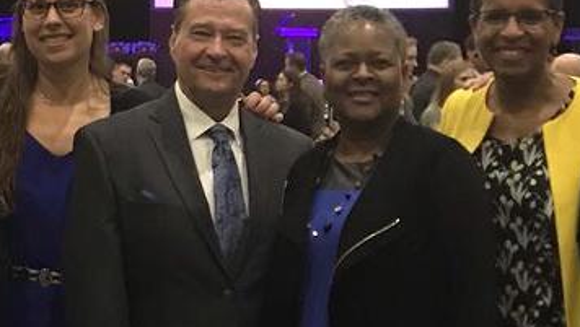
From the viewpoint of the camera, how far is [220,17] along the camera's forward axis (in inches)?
88.4

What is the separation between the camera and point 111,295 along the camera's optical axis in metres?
2.13

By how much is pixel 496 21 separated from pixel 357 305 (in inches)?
26.0

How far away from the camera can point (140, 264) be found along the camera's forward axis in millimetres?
2166

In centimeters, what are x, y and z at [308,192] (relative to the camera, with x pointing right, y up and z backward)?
(4, -6, -219)

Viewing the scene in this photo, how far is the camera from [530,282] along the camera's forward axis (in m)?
2.24

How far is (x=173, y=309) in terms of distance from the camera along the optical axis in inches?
84.9

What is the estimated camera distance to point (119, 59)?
11077mm

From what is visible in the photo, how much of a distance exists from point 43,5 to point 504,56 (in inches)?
38.7

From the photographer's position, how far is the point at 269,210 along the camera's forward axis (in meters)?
2.25

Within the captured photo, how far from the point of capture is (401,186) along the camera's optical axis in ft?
6.88

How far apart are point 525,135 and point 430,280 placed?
41 cm

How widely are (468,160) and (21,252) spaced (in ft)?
3.14

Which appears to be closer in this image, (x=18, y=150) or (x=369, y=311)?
(x=369, y=311)

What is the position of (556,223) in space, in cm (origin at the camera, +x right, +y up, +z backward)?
(51, -12, -223)

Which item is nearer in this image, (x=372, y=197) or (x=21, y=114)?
(x=372, y=197)

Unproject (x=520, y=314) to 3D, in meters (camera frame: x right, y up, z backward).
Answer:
(0.45, -0.29, -2.24)

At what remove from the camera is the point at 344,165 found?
7.28 ft

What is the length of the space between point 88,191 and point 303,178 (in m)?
0.41

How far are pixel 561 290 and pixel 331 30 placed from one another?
0.67m
